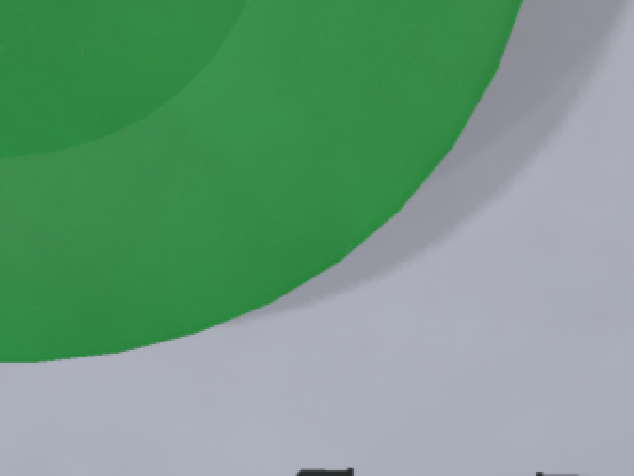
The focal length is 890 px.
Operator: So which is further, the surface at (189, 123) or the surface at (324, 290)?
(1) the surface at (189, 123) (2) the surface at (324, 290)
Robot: (2) the surface at (324, 290)
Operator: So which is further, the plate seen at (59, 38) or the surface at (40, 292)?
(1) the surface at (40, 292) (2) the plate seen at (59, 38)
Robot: (1) the surface at (40, 292)
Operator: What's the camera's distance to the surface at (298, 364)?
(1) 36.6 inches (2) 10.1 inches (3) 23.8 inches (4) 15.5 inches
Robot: (2) 10.1 inches
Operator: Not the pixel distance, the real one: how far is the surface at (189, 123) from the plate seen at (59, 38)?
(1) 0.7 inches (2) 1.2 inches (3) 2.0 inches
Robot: (2) 1.2 inches
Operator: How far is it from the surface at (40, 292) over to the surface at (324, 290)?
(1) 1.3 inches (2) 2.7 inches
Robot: (2) 2.7 inches
